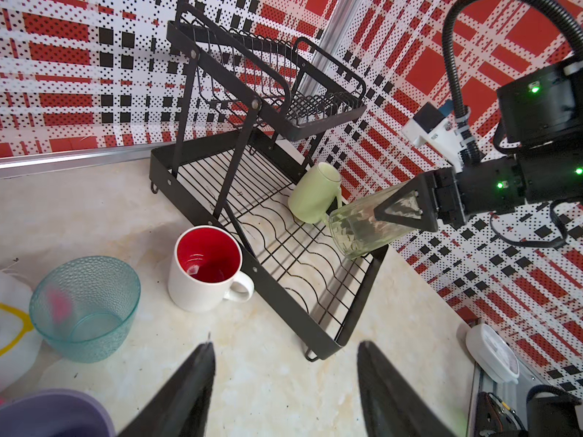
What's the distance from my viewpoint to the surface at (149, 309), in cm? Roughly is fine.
Looks like 31 cm.

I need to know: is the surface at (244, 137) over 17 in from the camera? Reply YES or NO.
NO.

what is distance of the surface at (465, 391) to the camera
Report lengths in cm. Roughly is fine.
Maybe 47 cm.

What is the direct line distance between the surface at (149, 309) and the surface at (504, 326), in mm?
approx 783 mm

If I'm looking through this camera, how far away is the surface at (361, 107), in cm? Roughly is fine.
It's about 44 cm away.

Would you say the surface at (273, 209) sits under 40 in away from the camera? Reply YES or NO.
YES.

